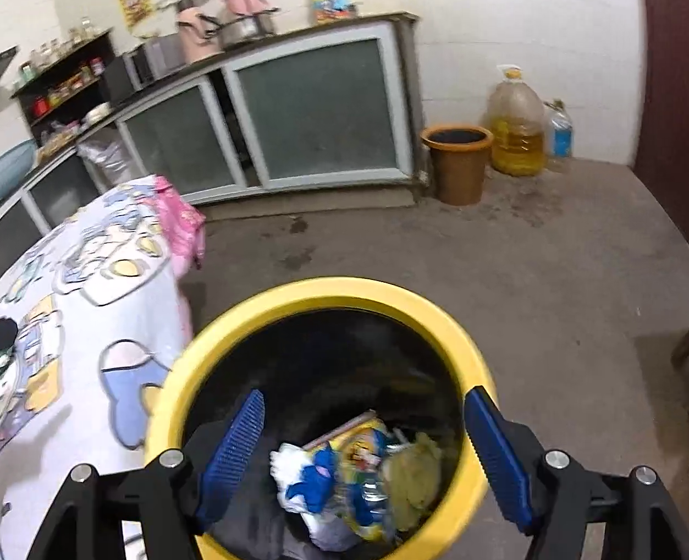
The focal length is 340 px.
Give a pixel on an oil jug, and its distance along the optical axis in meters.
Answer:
[516,126], 1.227 meters

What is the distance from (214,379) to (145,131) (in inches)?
60.41

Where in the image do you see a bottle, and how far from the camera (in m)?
(560, 132), 1.219 m

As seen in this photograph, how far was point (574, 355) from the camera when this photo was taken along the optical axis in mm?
679

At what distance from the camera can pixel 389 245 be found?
1.145 meters

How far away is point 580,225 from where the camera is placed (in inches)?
40.37

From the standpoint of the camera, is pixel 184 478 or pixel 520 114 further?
pixel 520 114

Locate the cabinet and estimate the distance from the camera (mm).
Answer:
(310, 104), 1081 mm

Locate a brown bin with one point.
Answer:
[457, 162]

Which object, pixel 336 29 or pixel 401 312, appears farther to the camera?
pixel 336 29

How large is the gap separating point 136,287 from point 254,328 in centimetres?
18.9

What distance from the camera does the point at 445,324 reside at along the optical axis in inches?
9.79

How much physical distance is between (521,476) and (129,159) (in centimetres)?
198.2

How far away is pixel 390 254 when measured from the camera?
3.628ft

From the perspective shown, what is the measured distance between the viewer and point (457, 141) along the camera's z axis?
124.7 centimetres

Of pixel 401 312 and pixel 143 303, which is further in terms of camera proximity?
pixel 143 303

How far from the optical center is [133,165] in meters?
1.480

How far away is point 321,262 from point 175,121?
94.1 centimetres

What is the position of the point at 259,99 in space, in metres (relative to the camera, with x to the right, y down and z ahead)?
(-0.321, -0.668, 1.096)

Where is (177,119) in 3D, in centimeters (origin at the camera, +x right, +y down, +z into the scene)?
(-73.7, -71.2, 123.7)

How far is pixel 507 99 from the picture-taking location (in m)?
1.191
